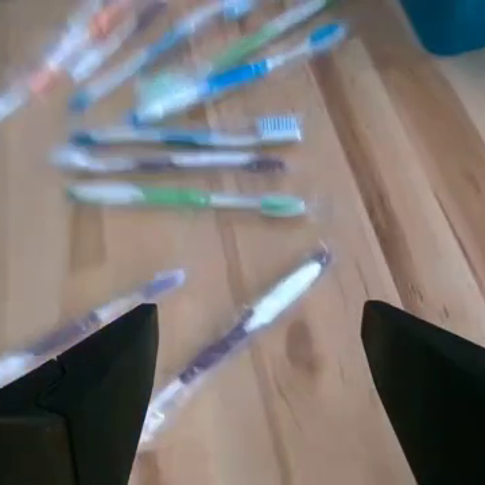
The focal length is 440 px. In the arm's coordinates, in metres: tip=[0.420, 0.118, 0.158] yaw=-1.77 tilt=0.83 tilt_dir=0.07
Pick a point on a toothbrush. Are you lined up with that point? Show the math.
Toothbrush: at (124, 194)
Going straight down, the gripper lands at: (322, 386)
Offset right in the picture ~ -0.131 m
Offset up in the picture ~ 0.138 m
Picture right, in the arm's axes = (cos(yaw), sin(yaw)) = (cos(-1.77), sin(-1.77)) = (-0.198, -0.980)
Picture up, in the arm's axes = (-sin(yaw), cos(yaw)) = (0.980, -0.198)
Move = offset right * picture right + offset up * picture up = -0.131 * (-0.198, -0.980) + 0.138 * (0.980, -0.198) = (0.161, 0.101) m
New position = tip + move = (0.420, 0.118) + (0.161, 0.101) = (0.581, 0.219) m
Distance to move = sqrt(0.161**2 + 0.101**2) = 0.190 m
Lined up (within 0.02 m)? 0.190 >= 0.02, so no
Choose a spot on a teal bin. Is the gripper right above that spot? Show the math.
Teal bin: at (458, 26)
Going straight down, the gripper lands at: (322, 386)
Offset right in the picture ~ 0.112 m
Offset up in the picture ~ 0.220 m
Picture right, in the arm's axes = (cos(yaw), sin(yaw)) = (cos(-1.77), sin(-1.77)) = (-0.198, -0.980)
Picture up, in the arm's axes = (-sin(yaw), cos(yaw)) = (0.980, -0.198)
Move = offset right * picture right + offset up * picture up = 0.112 * (-0.198, -0.980) + 0.220 * (0.980, -0.198) = (0.193, -0.153) m
New position = tip + move = (0.420, 0.118) + (0.193, -0.153) = (0.613, -0.035) m
Distance to move = sqrt(0.193**2 + (-0.153)**2) = 0.246 m
Lined up (within 0.02 m)? 0.246 >= 0.02, so no
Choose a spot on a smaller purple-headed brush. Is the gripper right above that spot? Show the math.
Smaller purple-headed brush: at (73, 159)
Going straight down, the gripper lands at: (322, 386)
Offset right in the picture ~ -0.180 m
Offset up in the picture ~ 0.177 m
Picture right, in the arm's axes = (cos(yaw), sin(yaw)) = (cos(-1.77), sin(-1.77)) = (-0.198, -0.980)
Picture up, in the arm's axes = (-sin(yaw), cos(yaw)) = (0.980, -0.198)
Move = offset right * picture right + offset up * picture up = -0.180 * (-0.198, -0.980) + 0.177 * (0.980, -0.198) = (0.209, 0.141) m
New position = tip + move = (0.420, 0.118) + (0.209, 0.141) = (0.629, 0.259) m
Distance to move = sqrt(0.209**2 + 0.141**2) = 0.252 m
Lined up (within 0.02 m)? 0.252 >= 0.02, so no
